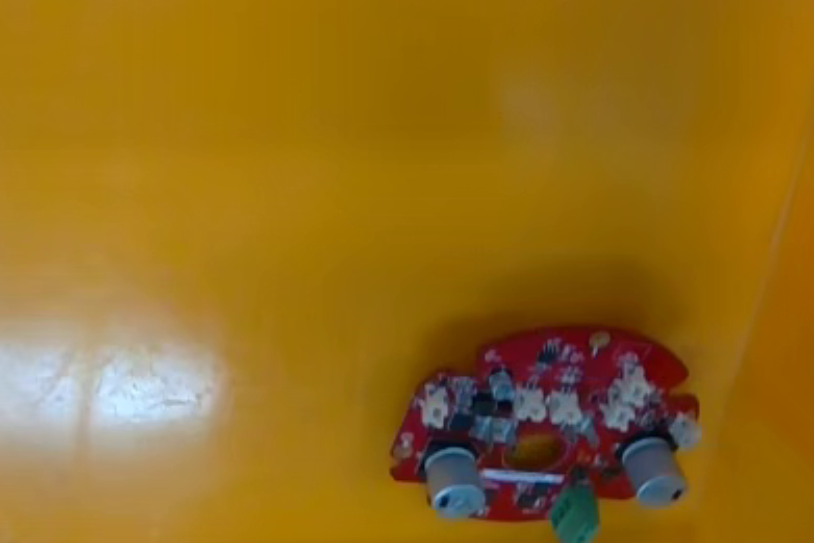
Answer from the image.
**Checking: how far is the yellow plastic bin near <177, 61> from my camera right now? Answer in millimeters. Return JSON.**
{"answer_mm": 200}

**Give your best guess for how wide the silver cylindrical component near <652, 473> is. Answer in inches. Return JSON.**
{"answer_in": 0.6}

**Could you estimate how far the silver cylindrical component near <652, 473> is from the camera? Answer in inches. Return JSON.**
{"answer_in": 9.8}

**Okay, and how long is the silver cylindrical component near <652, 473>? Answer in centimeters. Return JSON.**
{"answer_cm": 2.2}

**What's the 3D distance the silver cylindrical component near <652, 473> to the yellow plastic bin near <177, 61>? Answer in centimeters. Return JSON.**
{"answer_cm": 18.7}

